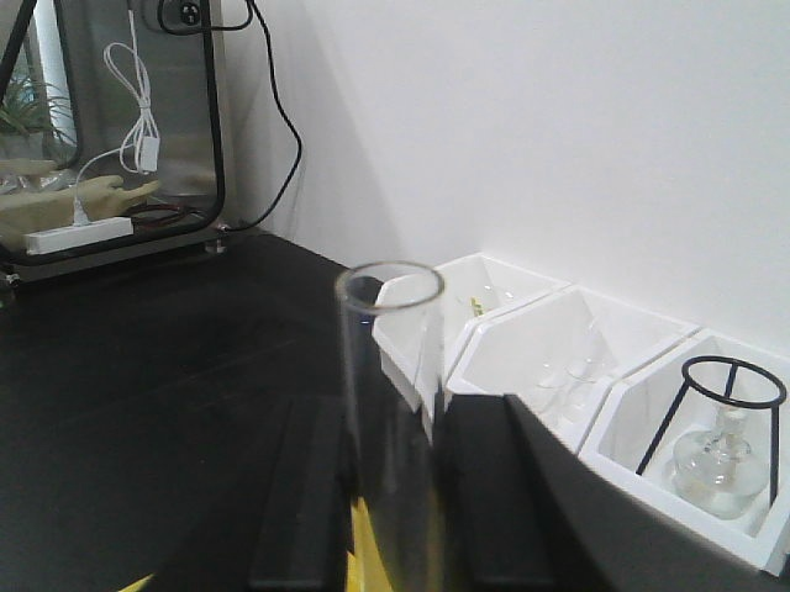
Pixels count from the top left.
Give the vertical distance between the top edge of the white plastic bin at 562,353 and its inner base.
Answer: ~4 in.
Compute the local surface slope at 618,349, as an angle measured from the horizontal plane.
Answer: ~86 degrees.
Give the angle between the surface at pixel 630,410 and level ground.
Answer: ~82 degrees.
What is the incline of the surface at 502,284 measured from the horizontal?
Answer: ~77 degrees.
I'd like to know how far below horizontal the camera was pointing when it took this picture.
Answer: ~24 degrees.
